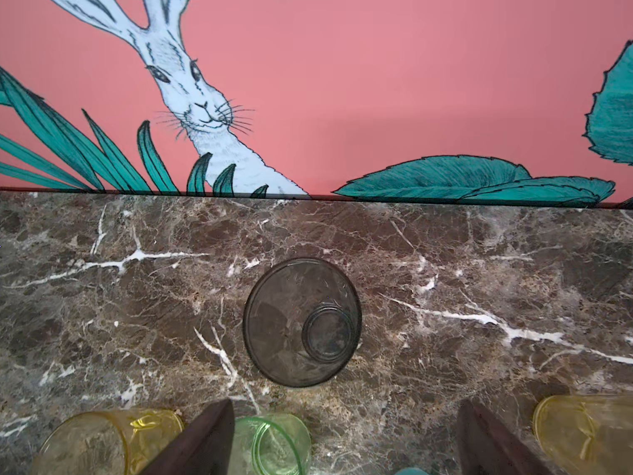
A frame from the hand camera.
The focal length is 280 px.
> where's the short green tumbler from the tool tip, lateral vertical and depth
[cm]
7.4 cm left; 21.8 cm down; 11.2 cm forward.
